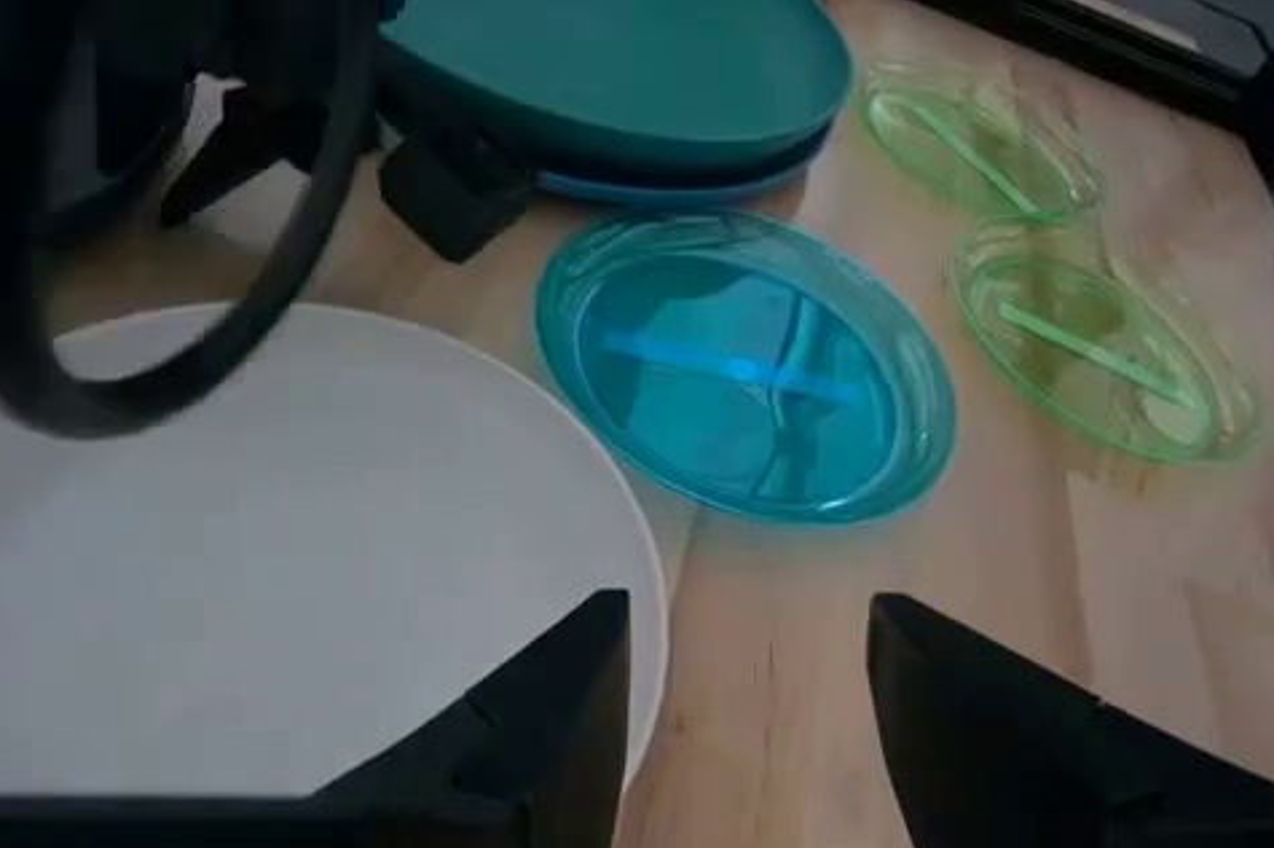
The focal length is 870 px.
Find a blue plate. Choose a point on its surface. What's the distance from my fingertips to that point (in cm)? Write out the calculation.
Where the fingertips would meet: pixel (762, 641), depth: about 11.0 cm
Blue plate: pixel (744, 360), depth: about 32.4 cm
Forward = object depth - fingertip depth = 32.4 - 11.0 = 21.4 cm
Right of the fingertips: about 1.3 cm
Down from the fingertips: about -6.7 cm
Straight-line distance = sqrt(forward^2 + right^2 + down^2) = sqrt(21.4^2 + 1.3^2 + (-6.7)^2) = 22.5 cm
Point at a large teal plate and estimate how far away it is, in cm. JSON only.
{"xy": [655, 87], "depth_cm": 41.8}
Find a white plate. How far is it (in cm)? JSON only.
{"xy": [178, 610], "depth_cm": 20.3}
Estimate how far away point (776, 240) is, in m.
0.374
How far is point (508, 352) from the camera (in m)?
0.291
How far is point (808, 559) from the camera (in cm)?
27.4
